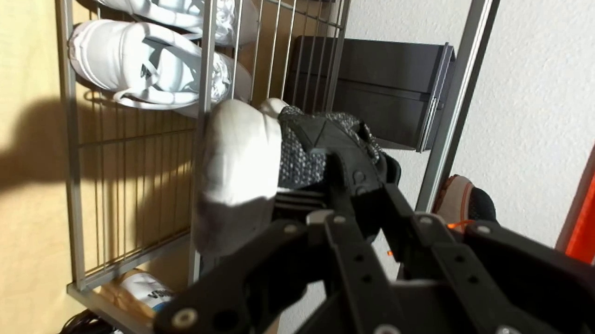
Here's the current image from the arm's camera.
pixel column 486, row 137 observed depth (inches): 30.8
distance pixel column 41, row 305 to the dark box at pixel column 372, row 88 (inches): 26.7
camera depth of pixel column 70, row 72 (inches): 15.2
